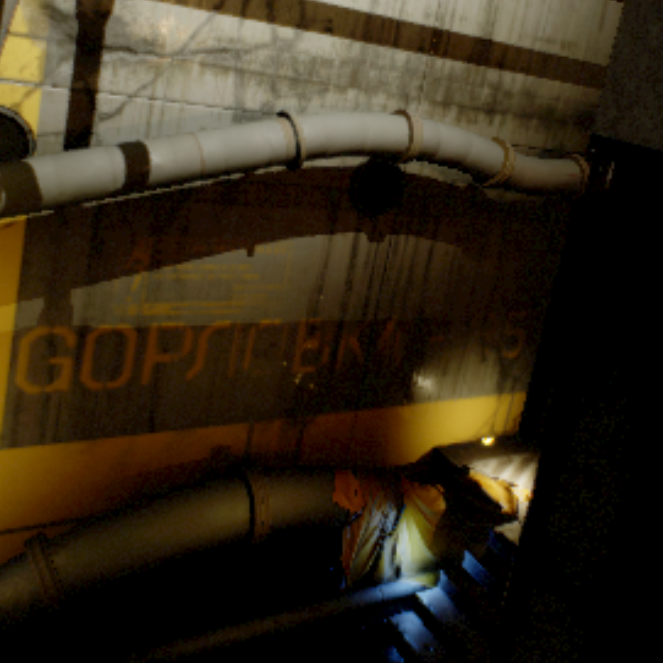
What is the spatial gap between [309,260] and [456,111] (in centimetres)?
287

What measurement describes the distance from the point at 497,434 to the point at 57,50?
910cm

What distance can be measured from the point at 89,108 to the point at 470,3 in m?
5.09

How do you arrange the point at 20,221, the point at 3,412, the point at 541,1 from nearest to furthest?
the point at 20,221
the point at 3,412
the point at 541,1

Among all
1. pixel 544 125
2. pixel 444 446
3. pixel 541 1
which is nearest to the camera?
pixel 541 1

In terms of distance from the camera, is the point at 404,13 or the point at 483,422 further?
the point at 483,422

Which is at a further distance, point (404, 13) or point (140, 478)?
point (140, 478)

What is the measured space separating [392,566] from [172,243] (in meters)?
5.31

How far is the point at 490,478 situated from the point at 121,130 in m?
7.30

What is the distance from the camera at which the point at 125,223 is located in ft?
28.7

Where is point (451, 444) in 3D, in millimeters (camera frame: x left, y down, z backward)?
(-1919, 1668, -12812)

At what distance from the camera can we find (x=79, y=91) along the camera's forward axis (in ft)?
25.9

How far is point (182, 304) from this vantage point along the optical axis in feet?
31.2

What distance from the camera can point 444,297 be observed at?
1154 centimetres

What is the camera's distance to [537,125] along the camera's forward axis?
36.4 feet

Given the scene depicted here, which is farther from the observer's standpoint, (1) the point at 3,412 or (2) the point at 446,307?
(2) the point at 446,307

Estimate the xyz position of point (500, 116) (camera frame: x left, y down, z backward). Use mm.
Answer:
(-2413, -3093, -10696)

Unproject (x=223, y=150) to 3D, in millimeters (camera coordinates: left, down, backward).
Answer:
(1066, -1831, -7645)

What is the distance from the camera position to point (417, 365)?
38.8 feet

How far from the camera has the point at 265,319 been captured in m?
10.2

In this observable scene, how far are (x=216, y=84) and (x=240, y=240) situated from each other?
76.4 inches

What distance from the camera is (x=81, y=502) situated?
9.98 m

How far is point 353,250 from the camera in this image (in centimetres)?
1040
